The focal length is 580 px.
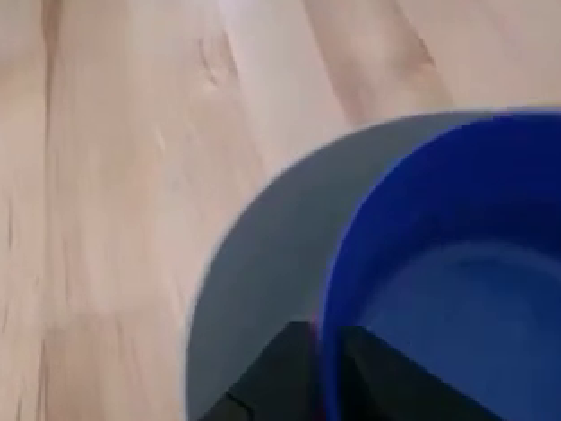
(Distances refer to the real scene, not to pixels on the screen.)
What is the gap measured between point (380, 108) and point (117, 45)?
0.142 m

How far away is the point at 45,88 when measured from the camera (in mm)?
291

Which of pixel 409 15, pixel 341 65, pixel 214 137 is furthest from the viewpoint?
pixel 409 15

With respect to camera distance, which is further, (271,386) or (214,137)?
(214,137)

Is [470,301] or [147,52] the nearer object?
[470,301]

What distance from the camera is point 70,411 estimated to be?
189 mm

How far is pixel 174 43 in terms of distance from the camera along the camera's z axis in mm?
308

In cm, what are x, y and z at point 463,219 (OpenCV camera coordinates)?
(4.7, 0.3, 15.1)

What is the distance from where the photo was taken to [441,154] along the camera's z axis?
0.135 meters

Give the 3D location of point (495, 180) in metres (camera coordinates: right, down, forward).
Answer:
(0.053, -0.007, 0.145)

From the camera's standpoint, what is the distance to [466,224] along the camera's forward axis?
6.01 inches

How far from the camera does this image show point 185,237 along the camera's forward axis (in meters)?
0.232

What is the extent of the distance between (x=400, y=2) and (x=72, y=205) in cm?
20.5

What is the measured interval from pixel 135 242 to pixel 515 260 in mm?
142

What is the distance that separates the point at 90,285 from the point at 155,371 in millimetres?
46

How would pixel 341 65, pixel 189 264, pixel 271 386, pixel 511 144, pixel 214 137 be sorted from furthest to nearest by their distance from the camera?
1. pixel 341 65
2. pixel 214 137
3. pixel 189 264
4. pixel 511 144
5. pixel 271 386

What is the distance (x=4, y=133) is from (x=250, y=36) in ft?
0.431

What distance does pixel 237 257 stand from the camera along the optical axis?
16.0 cm

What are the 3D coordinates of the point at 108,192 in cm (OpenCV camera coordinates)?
(-7.3, -0.7, 24.8)

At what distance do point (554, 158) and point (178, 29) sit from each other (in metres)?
0.228

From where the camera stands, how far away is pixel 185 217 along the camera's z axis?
0.237 meters

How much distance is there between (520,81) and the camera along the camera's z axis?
282 mm

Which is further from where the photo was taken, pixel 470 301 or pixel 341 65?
pixel 341 65
